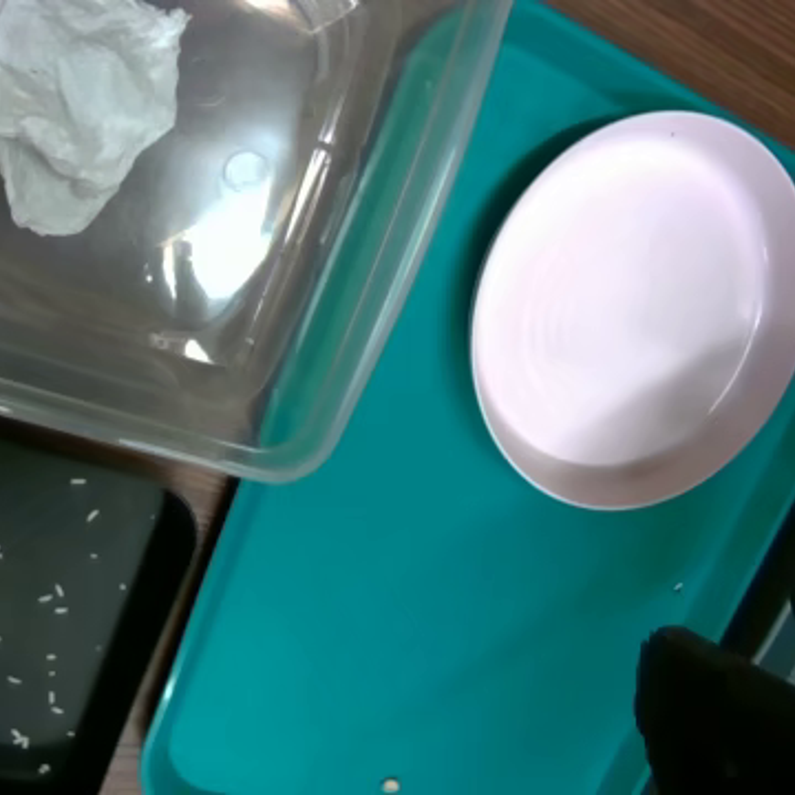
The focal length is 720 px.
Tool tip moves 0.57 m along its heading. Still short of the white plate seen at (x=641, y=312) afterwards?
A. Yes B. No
B

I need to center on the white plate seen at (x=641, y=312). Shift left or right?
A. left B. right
B

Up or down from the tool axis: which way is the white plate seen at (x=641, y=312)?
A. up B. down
B

